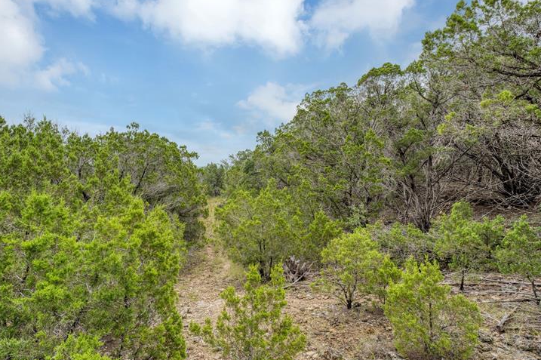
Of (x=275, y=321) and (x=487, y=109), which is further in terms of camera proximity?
(x=487, y=109)

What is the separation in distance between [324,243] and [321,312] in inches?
114

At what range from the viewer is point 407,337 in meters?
5.27

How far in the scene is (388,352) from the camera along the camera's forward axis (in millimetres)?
5566

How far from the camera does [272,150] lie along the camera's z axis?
69.7 ft

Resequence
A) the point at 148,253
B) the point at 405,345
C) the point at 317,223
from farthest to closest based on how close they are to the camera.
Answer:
the point at 317,223, the point at 405,345, the point at 148,253

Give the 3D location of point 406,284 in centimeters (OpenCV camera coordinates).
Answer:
(202, 160, 516)

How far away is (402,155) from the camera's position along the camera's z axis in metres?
12.9

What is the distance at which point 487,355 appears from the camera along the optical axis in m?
5.52

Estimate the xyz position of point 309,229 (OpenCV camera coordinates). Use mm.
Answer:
(1109, 1528, 9927)

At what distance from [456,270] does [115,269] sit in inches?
332

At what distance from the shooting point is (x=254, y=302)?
4.72 m

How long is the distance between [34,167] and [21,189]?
69cm

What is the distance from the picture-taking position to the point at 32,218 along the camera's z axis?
4.08 metres

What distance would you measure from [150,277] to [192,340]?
117 inches

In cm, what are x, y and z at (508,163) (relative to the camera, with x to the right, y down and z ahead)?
(745, -57, 1112)

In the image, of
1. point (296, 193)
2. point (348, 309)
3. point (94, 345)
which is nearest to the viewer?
point (94, 345)

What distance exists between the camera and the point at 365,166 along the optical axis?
1199 cm

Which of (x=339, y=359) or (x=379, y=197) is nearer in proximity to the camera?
(x=339, y=359)

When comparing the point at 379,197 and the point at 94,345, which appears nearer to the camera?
the point at 94,345

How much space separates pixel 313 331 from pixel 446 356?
2185 mm

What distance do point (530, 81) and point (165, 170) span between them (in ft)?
41.4

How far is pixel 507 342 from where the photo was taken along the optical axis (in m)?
5.93
